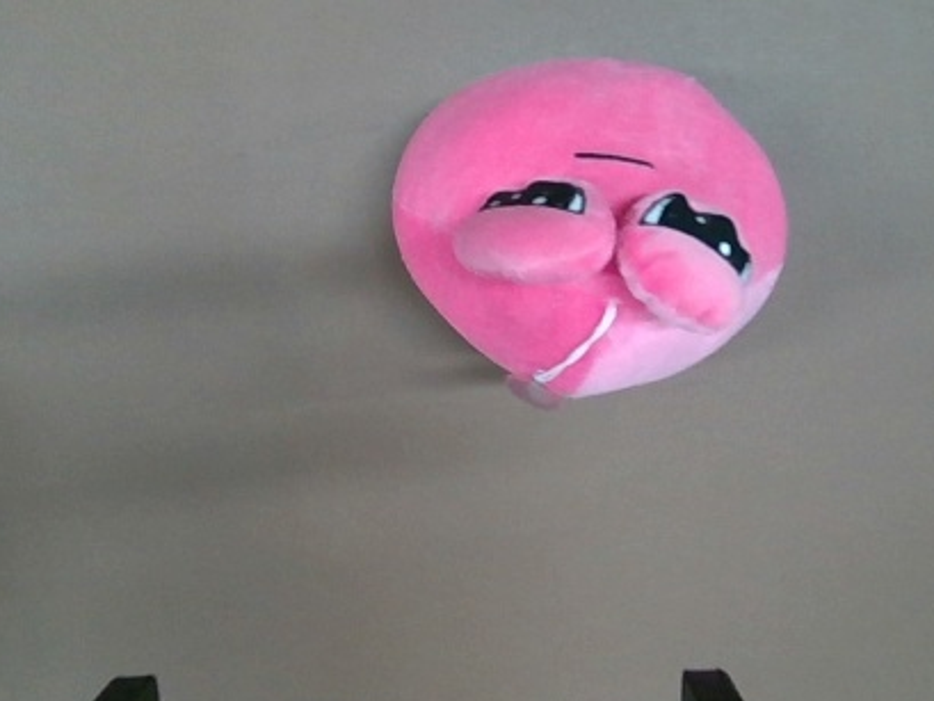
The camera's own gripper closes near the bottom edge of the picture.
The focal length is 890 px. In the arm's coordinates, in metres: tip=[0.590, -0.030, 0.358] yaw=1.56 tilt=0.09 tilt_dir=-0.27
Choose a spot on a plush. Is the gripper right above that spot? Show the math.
Plush: at (594, 227)
Going straight down, the gripper lands at: (469, 346)
Offset right in the picture ~ 0.050 m
Offset up in the picture ~ 0.077 m
Picture right, in the arm's axes = (cos(yaw), sin(yaw)) = (cos(1.56), sin(1.56)) = (0.011, 1.000)
Picture up, in the arm's axes = (-sin(yaw), cos(yaw)) = (-1.000, 0.011)
Move = offset right * picture right + offset up * picture up = 0.050 * (0.011, 1.000) + 0.077 * (-1.000, 0.011) = (-0.076, 0.051) m
New position = tip + move = (0.590, -0.030) + (-0.076, 0.051) = (0.514, 0.021) m
Distance to move = sqrt((-0.076)**2 + 0.051**2) = 0.092 m
Lined up (within 0.02 m)? 0.092 >= 0.02, so no
